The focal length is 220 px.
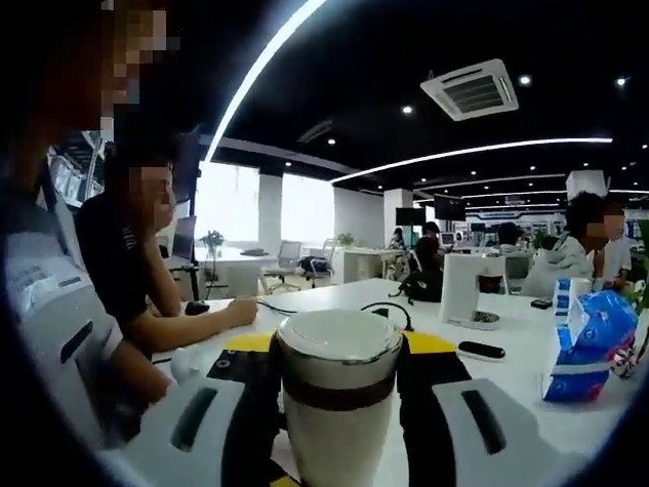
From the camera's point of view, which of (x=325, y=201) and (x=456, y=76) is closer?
(x=456, y=76)

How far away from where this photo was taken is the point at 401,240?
14.122 ft

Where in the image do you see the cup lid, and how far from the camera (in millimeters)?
(338, 346), 85 millimeters

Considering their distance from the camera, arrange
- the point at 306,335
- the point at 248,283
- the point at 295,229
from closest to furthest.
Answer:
the point at 306,335 < the point at 248,283 < the point at 295,229

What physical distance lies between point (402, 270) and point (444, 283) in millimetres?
3586

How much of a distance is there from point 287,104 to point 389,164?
278.0 cm

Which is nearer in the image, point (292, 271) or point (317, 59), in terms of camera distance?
point (317, 59)

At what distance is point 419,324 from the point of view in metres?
0.572

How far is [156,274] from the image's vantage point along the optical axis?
47.9 cm

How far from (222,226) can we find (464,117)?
474.4 centimetres

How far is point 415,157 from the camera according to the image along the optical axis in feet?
13.483

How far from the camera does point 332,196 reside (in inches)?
234.48

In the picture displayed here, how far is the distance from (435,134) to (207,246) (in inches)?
165.28

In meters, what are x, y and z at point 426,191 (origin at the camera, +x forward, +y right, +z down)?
(5.679, 2.939, -1.518)

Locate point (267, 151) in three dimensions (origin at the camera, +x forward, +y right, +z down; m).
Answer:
(4.135, -1.221, -1.918)

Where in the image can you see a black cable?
(408, 319)

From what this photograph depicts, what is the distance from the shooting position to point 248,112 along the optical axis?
2902 millimetres

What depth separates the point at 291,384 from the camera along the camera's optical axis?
83 mm

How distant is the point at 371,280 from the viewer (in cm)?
131.4
